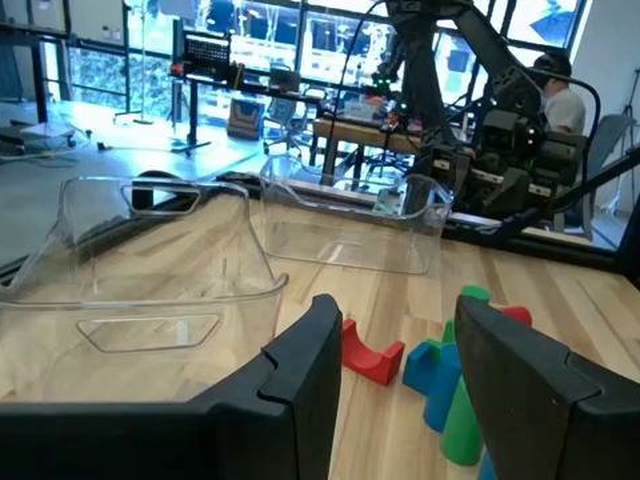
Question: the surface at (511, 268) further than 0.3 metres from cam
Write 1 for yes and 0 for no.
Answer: 1

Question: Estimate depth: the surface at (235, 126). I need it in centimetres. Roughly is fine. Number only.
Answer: 401

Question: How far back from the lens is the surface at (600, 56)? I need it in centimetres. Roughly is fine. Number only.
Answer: 327

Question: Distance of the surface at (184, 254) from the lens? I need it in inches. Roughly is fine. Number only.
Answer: 22

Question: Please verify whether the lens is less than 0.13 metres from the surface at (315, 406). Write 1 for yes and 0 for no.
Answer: 1

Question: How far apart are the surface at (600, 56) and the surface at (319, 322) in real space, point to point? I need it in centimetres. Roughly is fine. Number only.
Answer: 417

